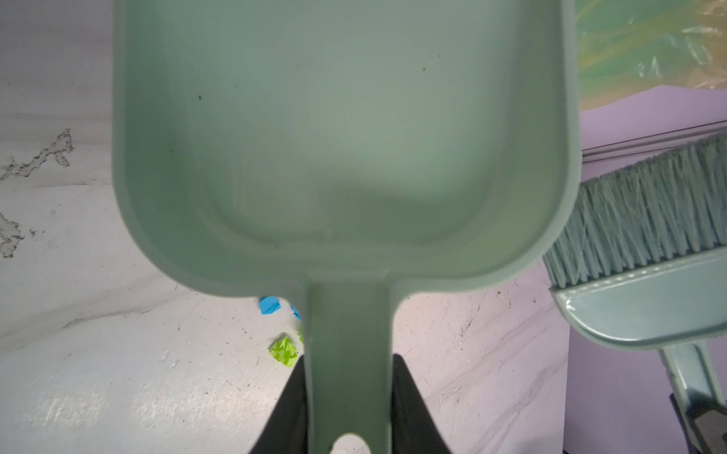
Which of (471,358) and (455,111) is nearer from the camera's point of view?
(455,111)

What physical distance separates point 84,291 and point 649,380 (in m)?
0.944

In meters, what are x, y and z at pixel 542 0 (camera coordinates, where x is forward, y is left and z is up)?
(0.087, -0.058, 0.068)

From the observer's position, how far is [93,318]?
19.3 cm

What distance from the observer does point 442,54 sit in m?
0.097

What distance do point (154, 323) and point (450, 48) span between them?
0.884 feet

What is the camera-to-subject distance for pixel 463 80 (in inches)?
3.90

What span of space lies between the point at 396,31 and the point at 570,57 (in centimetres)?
5.5

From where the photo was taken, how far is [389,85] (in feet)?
0.324

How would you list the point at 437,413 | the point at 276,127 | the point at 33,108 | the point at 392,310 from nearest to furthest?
the point at 392,310
the point at 276,127
the point at 33,108
the point at 437,413

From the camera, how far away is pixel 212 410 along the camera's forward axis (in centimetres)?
23.8

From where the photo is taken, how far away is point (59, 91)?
0.182 meters

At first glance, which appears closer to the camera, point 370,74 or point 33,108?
point 370,74

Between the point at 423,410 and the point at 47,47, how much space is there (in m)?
0.312

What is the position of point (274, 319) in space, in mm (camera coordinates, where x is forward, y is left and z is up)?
(270, 90, -86)

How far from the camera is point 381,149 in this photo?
0.103 m

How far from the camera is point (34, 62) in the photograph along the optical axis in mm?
175

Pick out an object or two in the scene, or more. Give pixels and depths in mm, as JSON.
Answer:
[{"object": "mint-green dustpan", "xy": [340, 128], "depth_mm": 101}]
